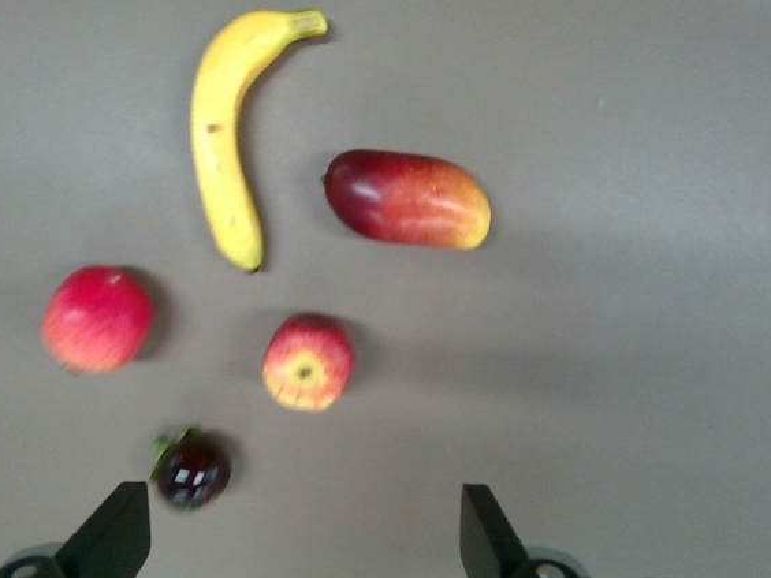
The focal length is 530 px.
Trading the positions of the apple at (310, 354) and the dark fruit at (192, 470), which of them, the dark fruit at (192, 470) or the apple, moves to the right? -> The dark fruit.
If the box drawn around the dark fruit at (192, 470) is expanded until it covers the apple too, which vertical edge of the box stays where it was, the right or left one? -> Left.
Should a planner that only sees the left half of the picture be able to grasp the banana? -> Yes.
